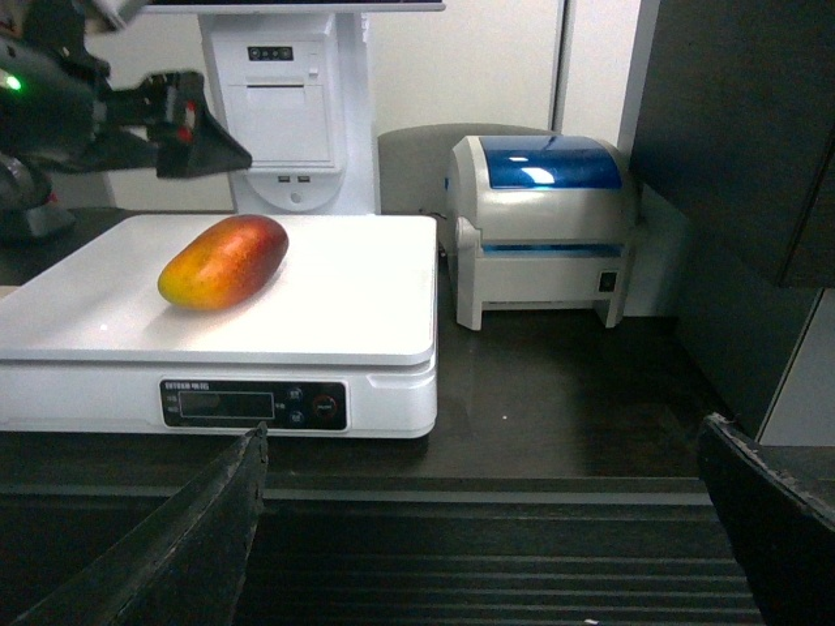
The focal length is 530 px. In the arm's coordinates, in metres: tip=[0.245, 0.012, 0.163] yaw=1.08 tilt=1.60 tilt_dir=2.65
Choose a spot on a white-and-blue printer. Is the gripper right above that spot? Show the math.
White-and-blue printer: pixel (542, 222)
Where the gripper would land: below the image
Gap right in the image ≈ 0.093 m
Gap up in the image ≈ 0.398 m
Image right, in the arm's axes = (cos(yaw), sin(yaw)) = (cos(1.08), sin(1.08)) = (0.471, 0.882)
Image up, in the arm's axes = (-sin(yaw), cos(yaw)) = (-0.882, 0.471)
Move = gap right × image right + gap up × image up = 0.093 × (0.471, 0.882) + 0.398 × (-0.882, 0.471) = (-0.307, 0.269) m
New position = tip + move = (0.245, 0.012) + (-0.307, 0.269) = (-0.062, 0.281) m
Distance to move = √((-0.307)² + 0.269²) = 0.408 m
Lined up (within 0.02 m)? 0.408 ≥ 0.02, so no
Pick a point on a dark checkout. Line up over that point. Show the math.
Dark checkout: pixel (561, 393)
Where the gripper would land: below the image
Gap right in the image ≈ 0.108 m
Gap up in the image ≈ 0.304 m
Image right, in the arm's axes = (cos(yaw), sin(yaw)) = (cos(1.08), sin(1.08)) = (0.471, 0.882)
Image up, in the arm's axes = (-sin(yaw), cos(yaw)) = (-0.882, 0.471)
Move = gap right × image right + gap up × image up = 0.108 × (0.471, 0.882) + 0.304 × (-0.882, 0.471) = (-0.217, 0.238) m
New position = tip + move = (0.245, 0.012) + (-0.217, 0.238) = (0.028, 0.250) m
Distance to move = √((-0.217)² + 0.238²) = 0.322 m
Lined up to begin with (within 0.02 m)? 0.322 ≥ 0.02, so no
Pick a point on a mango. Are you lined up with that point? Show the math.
Mango: pixel (225, 261)
Where the gripper would land: below the image
Gap right in the image ≈ -0.160 m
Gap up in the image ≈ 0.280 m
Image right, in the arm's axes = (cos(yaw), sin(yaw)) = (cos(1.08), sin(1.08)) = (0.471, 0.882)
Image up, in the arm's axes = (-sin(yaw), cos(yaw)) = (-0.882, 0.471)
Move = gap right × image right + gap up × image up = -0.160 × (0.471, 0.882) + 0.280 × (-0.882, 0.471) = (-0.322, -0.009) m
New position = tip + move = (0.245, 0.012) + (-0.322, -0.009) = (-0.077, 0.003) m
Distance to move = √((-0.322)² + (-0.009)²) = 0.322 m
Lined up (within 0.02 m)? 0.322 ≥ 0.02, so no
